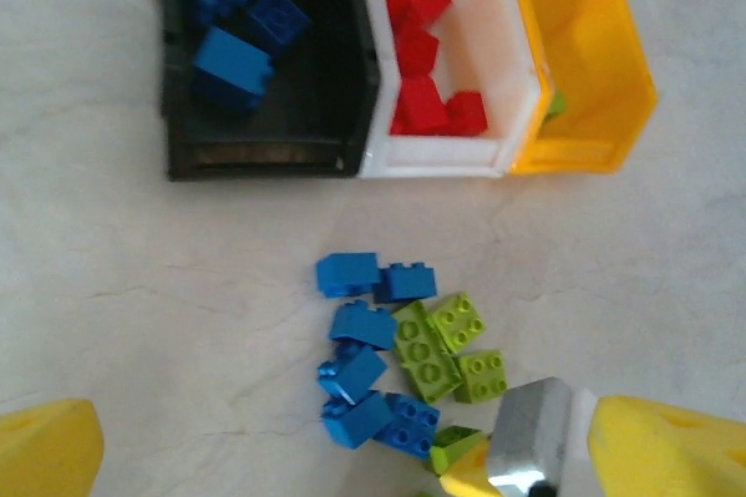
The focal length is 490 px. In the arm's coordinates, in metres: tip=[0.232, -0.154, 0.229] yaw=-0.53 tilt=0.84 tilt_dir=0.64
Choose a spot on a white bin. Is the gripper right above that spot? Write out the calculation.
White bin: pixel (435, 153)
Where the gripper would land: (196, 402)
Offset right in the picture ≈ 0.140 m
Offset up in the picture ≈ 0.159 m
Picture right, in the arm's axes = (cos(yaw), sin(yaw)) = (cos(-0.53), sin(-0.53)) = (0.863, -0.506)
Picture up, in the arm's axes = (-sin(yaw), cos(yaw)) = (0.506, 0.863)
Move = offset right * picture right + offset up * picture up = 0.140 * (0.863, -0.506) + 0.159 * (0.506, 0.863) = (0.201, 0.066) m
Target = tip + move = (0.232, -0.154) + (0.201, 0.066) = (0.433, -0.088) m
Length of the move = sqrt(0.201^2 + 0.066^2) = 0.212 m
Lined up (within 0.02 m)? 0.212 >= 0.02, so no
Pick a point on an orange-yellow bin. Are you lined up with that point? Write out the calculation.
Orange-yellow bin: pixel (584, 51)
Where the gripper would land: (196, 402)
Offset right in the picture ≈ 0.301 m
Offset up in the picture ≈ 0.286 m
Picture right, in the arm's axes = (cos(yaw), sin(yaw)) = (cos(-0.53), sin(-0.53)) = (0.863, -0.506)
Picture up, in the arm's axes = (-sin(yaw), cos(yaw)) = (0.506, 0.863)
Move = offset right * picture right + offset up * picture up = 0.301 * (0.863, -0.506) + 0.286 * (0.506, 0.863) = (0.404, 0.095) m
Target = tip + move = (0.232, -0.154) + (0.404, 0.095) = (0.636, -0.059) m
Length of the move = sqrt(0.404^2 + 0.095^2) = 0.415 m
Lined up (within 0.02 m)? 0.415 >= 0.02, so no
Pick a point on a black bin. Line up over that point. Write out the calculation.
Black bin: pixel (262, 157)
Where the gripper would land: (196, 402)
Offset right in the picture ≈ 0.023 m
Offset up in the picture ≈ 0.140 m
Picture right, in the arm's axes = (cos(yaw), sin(yaw)) = (cos(-0.53), sin(-0.53)) = (0.863, -0.506)
Picture up, in the arm's axes = (-sin(yaw), cos(yaw)) = (0.506, 0.863)
Move = offset right * picture right + offset up * picture up = 0.023 * (0.863, -0.506) + 0.140 * (0.506, 0.863) = (0.091, 0.109) m
Target = tip + move = (0.232, -0.154) + (0.091, 0.109) = (0.323, -0.045) m
Length of the move = sqrt(0.091^2 + 0.109^2) = 0.142 m
Lined up before the move (within 0.02 m)? 0.142 >= 0.02, so no
